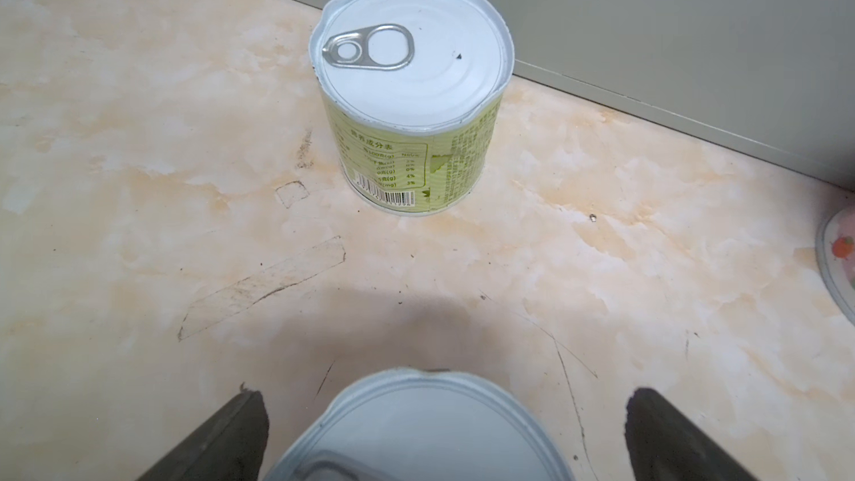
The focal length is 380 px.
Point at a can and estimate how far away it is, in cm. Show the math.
Pixel: (411, 44)
Edges: (312, 63), (494, 120)
Apparent size = √((494 - 312)² + (120 - 63)²) = 191 px
Actual size ≈ 6.8 cm
Distance = focal length × actual size / apparent size = 380 × 6.8 / 191 = 13.5 cm
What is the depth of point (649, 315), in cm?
16.5
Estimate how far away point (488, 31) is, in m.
0.147
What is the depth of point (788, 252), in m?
0.183
